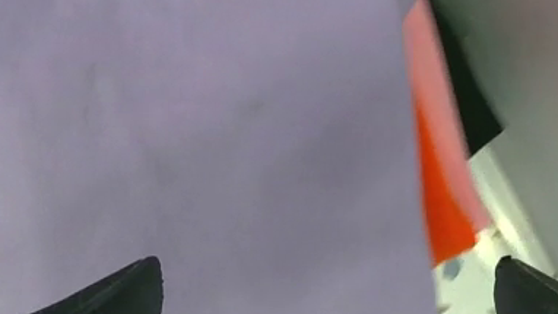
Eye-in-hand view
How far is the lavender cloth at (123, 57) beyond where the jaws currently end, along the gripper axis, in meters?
0.113 meters
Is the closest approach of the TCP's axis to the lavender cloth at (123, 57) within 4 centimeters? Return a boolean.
False
